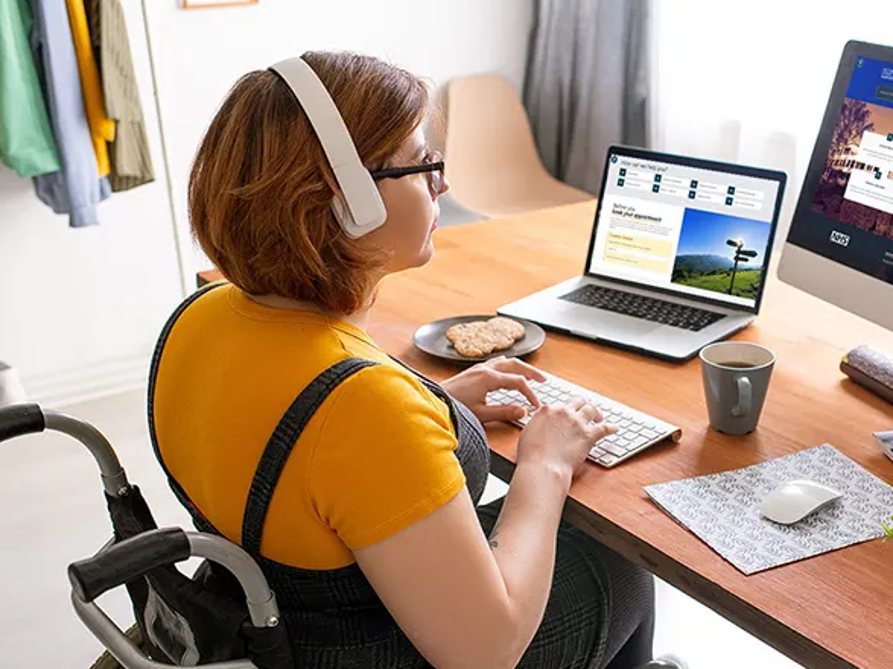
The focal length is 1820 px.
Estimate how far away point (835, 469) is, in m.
2.258
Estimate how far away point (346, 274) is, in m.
2.004
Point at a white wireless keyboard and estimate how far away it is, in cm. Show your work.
Position in the image: (613, 415)
Edge pixels: (492, 391), (679, 440)
Span in the image = √((679 - 492)² + (440 - 391)²) = 193 px
Actual span ≈ 24.7 cm
Depth = focal length · actual span / span in the image = 1820 · 24.7 / 193 = 232.9 cm
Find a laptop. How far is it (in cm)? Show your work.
Position in the image: (667, 256)
Edge pixels: (551, 329), (782, 174)
Span in the image = √((782 - 551)² + (329 - 174)²) = 278 px
Actual span ≈ 41.5 cm
Depth = focal length · actual span / span in the image = 1820 · 41.5 / 278 = 271.7 cm
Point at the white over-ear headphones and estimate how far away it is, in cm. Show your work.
Position in the image: (336, 149)
Edge pixels: (292, 57), (373, 230)
Span in the image = √((373 - 292)² + (230 - 57)²) = 191 px
Actual span ≈ 20.5 cm
Depth = focal length · actual span / span in the image = 1820 · 20.5 / 191 = 195.3 cm
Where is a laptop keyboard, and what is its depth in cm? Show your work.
Position in the image: (642, 307)
Edge pixels: (563, 295), (720, 320)
Span in the image = √((720 - 563)² + (320 - 295)²) = 159 px
Actual span ≈ 23.6 cm
Depth = focal length · actual span / span in the image = 1820 · 23.6 / 159 = 270.1 cm
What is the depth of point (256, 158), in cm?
195.5
